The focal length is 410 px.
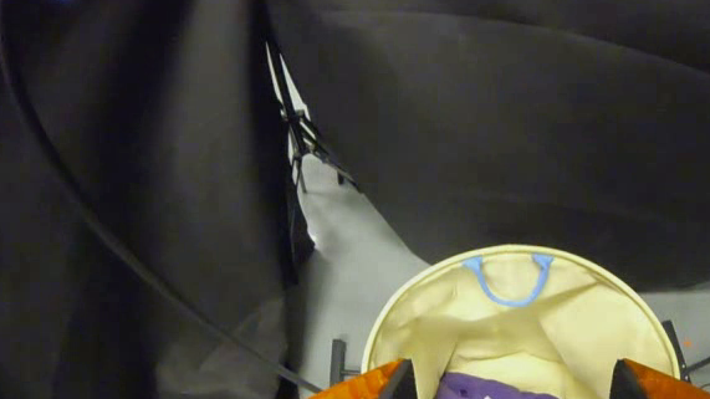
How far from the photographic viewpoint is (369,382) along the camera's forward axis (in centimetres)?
13.7

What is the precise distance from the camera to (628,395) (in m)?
0.10

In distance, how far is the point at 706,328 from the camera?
45.8 centimetres

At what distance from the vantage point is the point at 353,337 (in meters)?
0.69

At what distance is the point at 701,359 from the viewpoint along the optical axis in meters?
0.43
